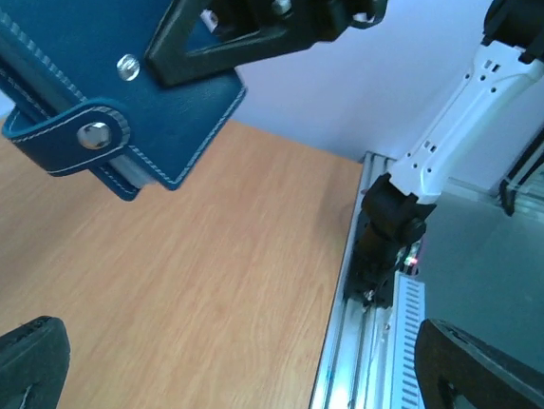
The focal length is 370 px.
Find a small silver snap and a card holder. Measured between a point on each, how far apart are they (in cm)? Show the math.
Small silver snap: at (94, 134), depth ≈ 13.3 cm
Card holder: at (54, 43), depth ≈ 12.2 cm
Gap in the image plane ≈ 2.9 cm
Depth gap = 13.3 - 12.2 = 1.1 cm
Total distance = √(gap in the image plane² + depth gap²) = √(2.9² + 1.1²) = 3.1 cm
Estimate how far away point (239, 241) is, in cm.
58.9
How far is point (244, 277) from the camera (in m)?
0.541
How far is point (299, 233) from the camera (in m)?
0.621
